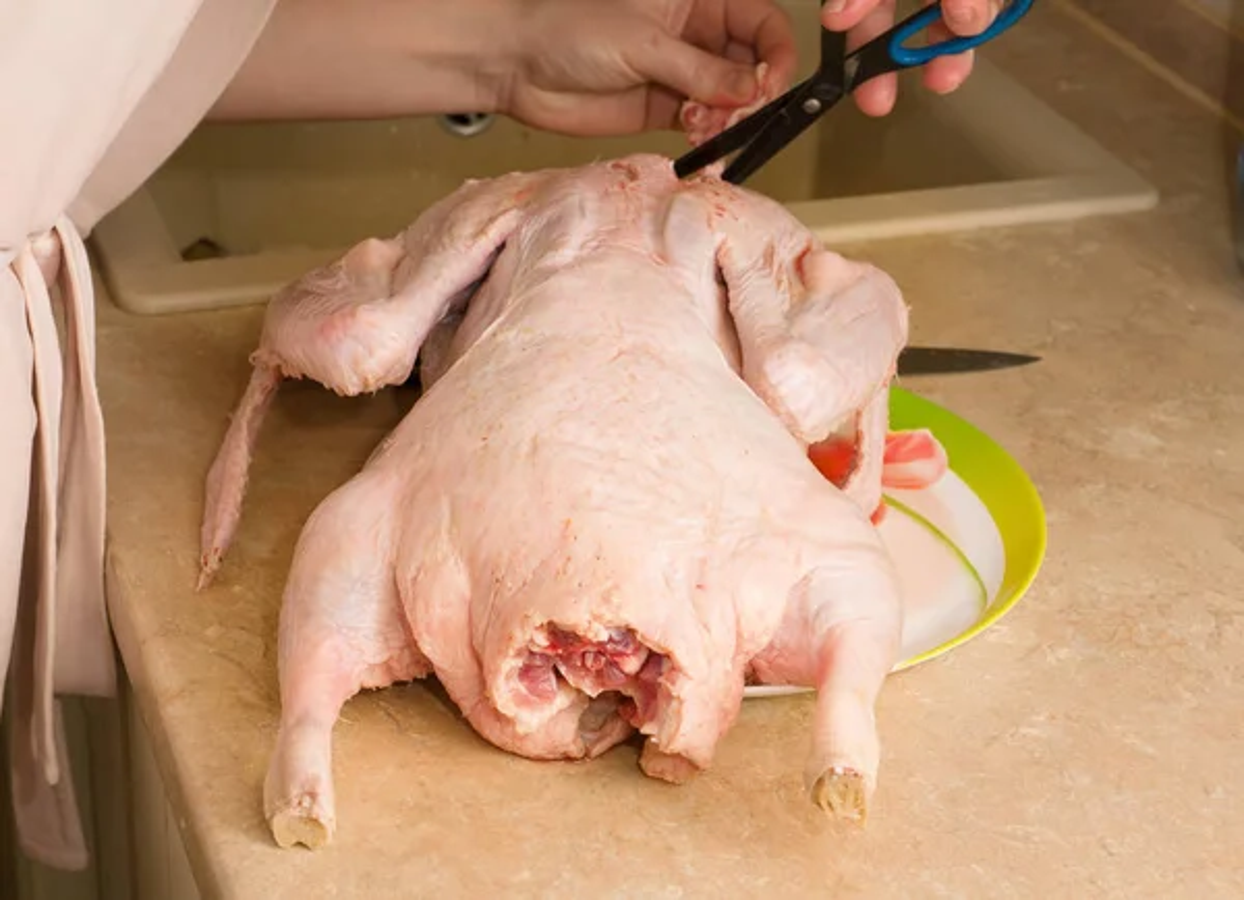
### How much is the distance from the knife blade located at (956, 359) to the raw duck carcass located at (594, 480)? (in metres) Round it. Just the number.
0.4

### For this image, determine the depth of the raw duck carcass. (in metres) Round it. Just the number.
1.2

### Planning a pinch grasp on the raw duck carcass: how wide is it? (in metres) Round it. Just the number.
0.3

### I'd like the distance from the camera to the knife blade located at (956, 359). (in metres) Round it. Just the number.
1.5

